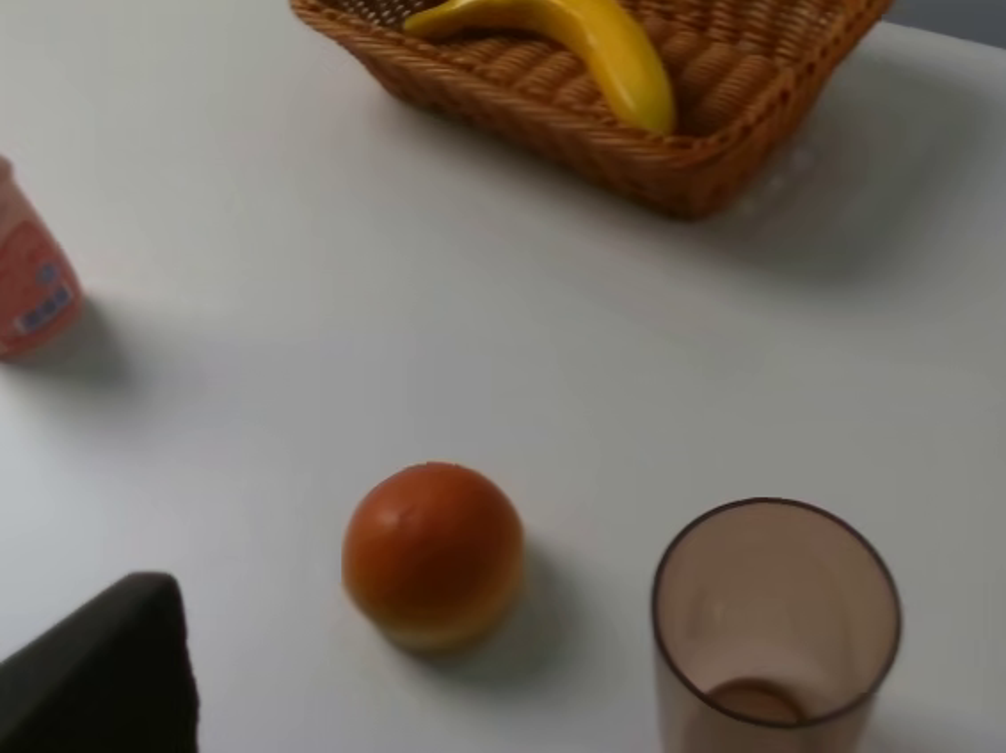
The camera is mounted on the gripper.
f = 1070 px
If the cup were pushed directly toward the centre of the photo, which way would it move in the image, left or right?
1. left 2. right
1
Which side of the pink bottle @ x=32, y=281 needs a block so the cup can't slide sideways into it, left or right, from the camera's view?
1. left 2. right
2
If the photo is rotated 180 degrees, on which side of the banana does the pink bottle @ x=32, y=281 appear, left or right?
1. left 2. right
2
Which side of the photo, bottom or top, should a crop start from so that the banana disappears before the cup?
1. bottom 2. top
2
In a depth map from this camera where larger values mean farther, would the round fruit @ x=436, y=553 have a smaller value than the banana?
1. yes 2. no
1
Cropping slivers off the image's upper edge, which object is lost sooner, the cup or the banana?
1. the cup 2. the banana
2
